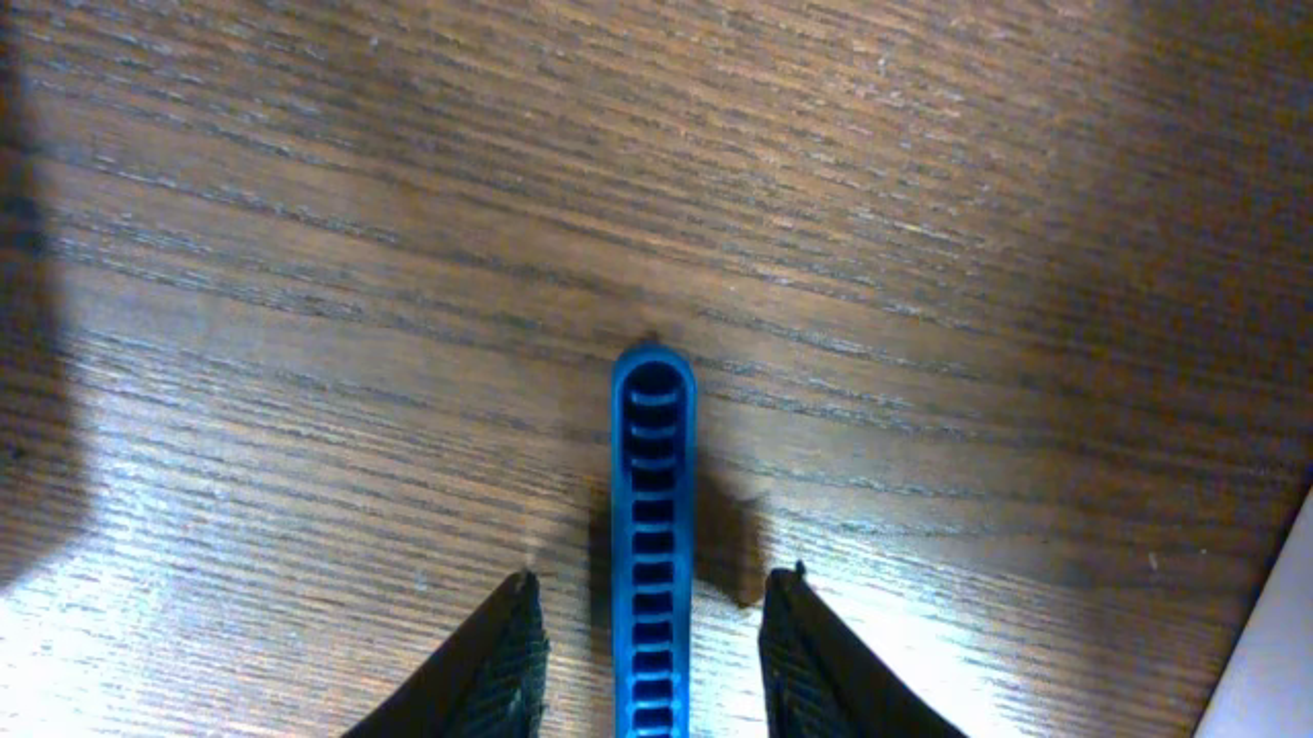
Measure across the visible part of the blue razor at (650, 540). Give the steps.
True span: about 1.1 cm
Endpoints: (612, 540), (692, 540)
Span in pixels = 692 - 612 = 80 px
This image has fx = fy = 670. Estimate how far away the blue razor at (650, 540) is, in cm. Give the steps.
Distance from the camera = focal length * true span / span in pixels = 670 * 1.1 / 80 = 9.2 cm
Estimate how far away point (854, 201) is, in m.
0.09
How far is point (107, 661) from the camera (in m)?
0.09
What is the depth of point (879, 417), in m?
0.10
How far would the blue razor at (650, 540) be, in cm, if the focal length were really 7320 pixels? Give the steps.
Distance from the camera = focal length * true span / span in pixels = 7320 * 1.1 / 80 = 100.7 cm
